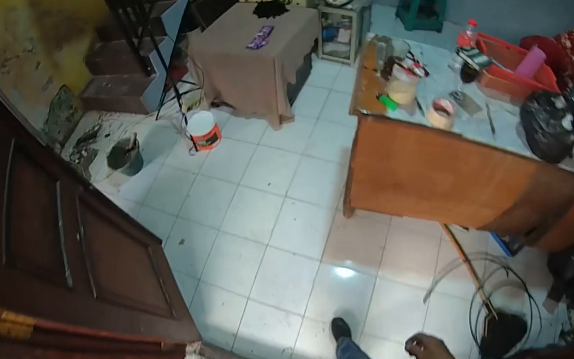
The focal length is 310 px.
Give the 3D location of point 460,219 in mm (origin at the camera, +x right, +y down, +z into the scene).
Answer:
(787, 163, 1232)

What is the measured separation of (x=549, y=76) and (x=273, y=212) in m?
1.541

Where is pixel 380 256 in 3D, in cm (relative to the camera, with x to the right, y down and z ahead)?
(49.3, 40.4, 153.3)

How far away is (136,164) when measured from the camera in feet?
6.733

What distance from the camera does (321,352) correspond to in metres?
1.313

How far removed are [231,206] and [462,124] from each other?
4.509ft

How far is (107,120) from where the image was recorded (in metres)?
2.439

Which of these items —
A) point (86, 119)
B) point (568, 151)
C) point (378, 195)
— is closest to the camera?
point (568, 151)

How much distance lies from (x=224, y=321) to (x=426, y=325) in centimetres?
104.1

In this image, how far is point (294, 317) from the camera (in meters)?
1.435

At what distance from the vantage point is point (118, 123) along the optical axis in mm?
2368

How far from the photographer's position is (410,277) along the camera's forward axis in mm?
1442

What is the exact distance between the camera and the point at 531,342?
3.673ft

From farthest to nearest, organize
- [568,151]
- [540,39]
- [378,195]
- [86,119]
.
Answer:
[86,119]
[540,39]
[378,195]
[568,151]

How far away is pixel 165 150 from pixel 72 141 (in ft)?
3.734

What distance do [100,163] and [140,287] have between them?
1480mm

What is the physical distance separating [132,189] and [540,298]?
2.714 metres

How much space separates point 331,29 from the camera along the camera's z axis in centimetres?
222.4

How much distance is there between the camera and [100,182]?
6.684 feet

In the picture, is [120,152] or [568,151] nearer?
[568,151]

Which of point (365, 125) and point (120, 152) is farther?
point (120, 152)

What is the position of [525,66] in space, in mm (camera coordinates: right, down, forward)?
(894, -496, 876)
